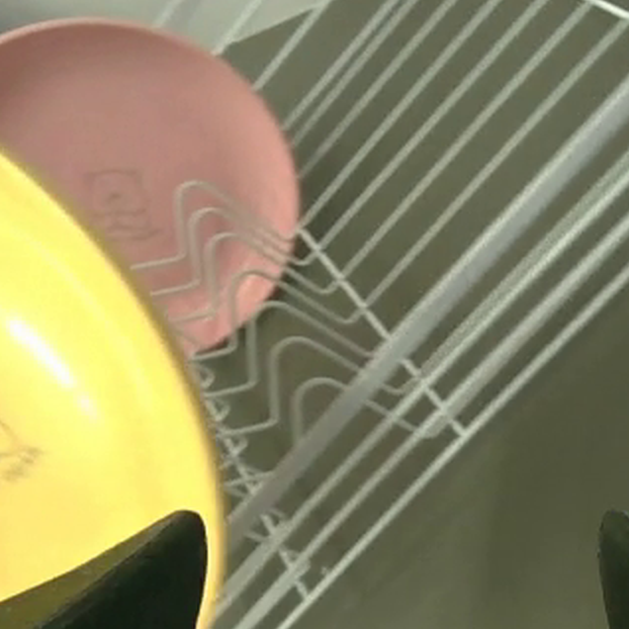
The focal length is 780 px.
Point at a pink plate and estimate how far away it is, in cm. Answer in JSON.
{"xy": [137, 123], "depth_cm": 40.8}
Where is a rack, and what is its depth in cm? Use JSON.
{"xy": [511, 117], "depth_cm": 41.4}
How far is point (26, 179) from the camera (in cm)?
16.6
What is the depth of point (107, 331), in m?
0.197
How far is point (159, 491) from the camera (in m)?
0.211
